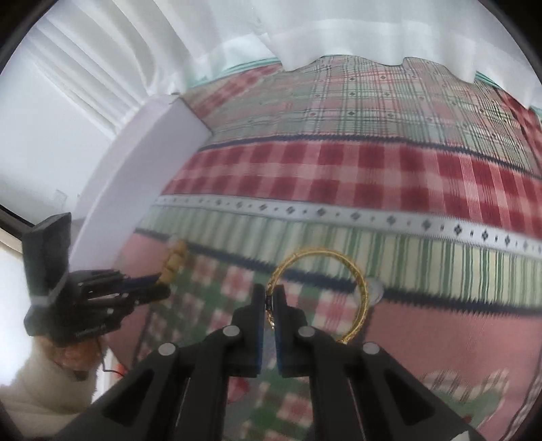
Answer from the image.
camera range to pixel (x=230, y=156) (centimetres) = 28.2
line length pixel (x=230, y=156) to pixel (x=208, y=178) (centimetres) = 4.5
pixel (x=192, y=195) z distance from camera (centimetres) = 28.6
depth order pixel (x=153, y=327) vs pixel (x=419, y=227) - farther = pixel (x=153, y=327)
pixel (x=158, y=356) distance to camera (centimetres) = 5.5
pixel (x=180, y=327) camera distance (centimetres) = 21.1
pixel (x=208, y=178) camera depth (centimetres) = 28.4
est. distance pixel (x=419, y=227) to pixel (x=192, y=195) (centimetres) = 28.3
